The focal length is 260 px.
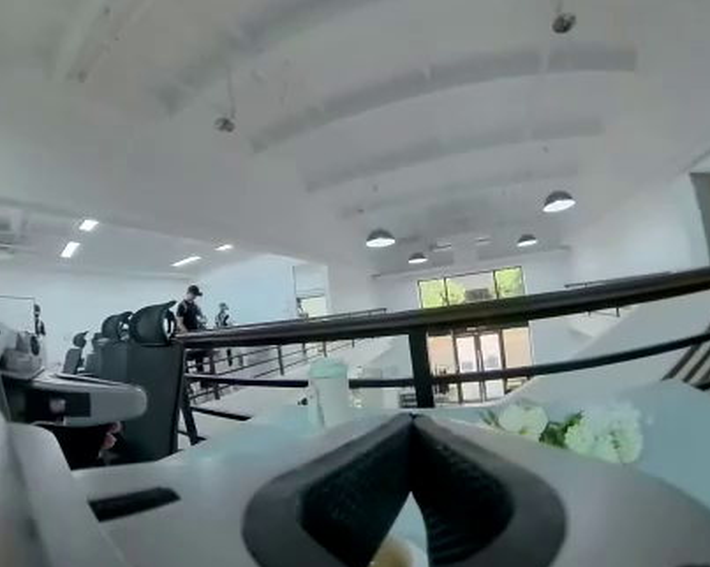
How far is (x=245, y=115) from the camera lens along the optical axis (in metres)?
3.157

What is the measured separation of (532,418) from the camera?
315mm

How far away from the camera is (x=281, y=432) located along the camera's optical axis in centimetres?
64.1

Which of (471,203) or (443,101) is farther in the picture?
(471,203)

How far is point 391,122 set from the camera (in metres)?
3.506

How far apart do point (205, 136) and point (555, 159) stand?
555.7 cm

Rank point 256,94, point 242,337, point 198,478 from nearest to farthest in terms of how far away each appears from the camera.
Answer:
point 198,478 < point 242,337 < point 256,94

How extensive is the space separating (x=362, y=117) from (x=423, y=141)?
3.642ft

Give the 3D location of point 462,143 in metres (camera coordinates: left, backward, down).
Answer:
(-1.673, -3.814, -2.323)

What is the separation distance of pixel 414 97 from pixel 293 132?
1772 millimetres

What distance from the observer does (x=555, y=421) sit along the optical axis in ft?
0.997

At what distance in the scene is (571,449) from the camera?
0.817 feet

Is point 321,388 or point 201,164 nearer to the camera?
point 321,388

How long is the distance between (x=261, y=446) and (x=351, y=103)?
12.475ft

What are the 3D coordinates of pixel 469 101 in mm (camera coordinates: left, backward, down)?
(-1449, -2981, -2516)

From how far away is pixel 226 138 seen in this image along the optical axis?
3.462 metres

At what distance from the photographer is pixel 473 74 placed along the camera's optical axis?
8.445 feet

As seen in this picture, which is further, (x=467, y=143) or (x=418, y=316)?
(x=467, y=143)

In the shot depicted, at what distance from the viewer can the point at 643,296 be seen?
50.7cm

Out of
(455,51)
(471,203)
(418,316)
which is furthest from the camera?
(471,203)

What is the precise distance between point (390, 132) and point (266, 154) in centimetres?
199.0

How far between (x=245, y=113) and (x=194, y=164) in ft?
2.986

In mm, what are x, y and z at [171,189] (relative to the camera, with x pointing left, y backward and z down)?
(2199, -2878, -1094)
